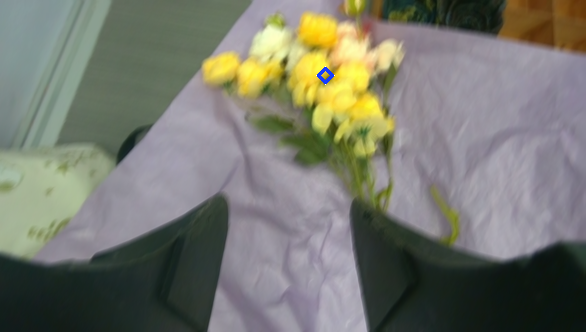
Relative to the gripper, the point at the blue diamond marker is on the right.
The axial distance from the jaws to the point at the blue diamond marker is 0.229 m.
